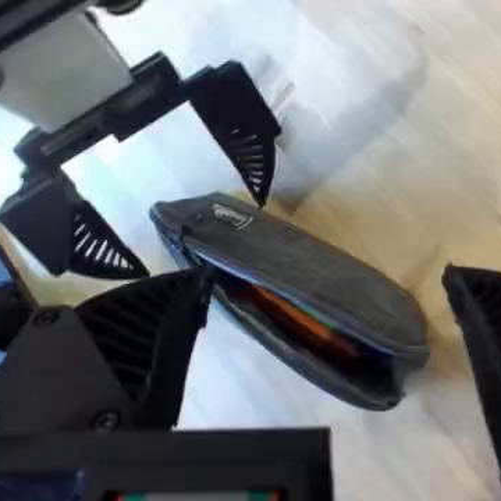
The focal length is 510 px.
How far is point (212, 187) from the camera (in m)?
0.462
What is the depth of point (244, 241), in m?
0.372
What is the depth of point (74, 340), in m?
0.134
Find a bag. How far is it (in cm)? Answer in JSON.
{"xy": [290, 272], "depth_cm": 34.9}
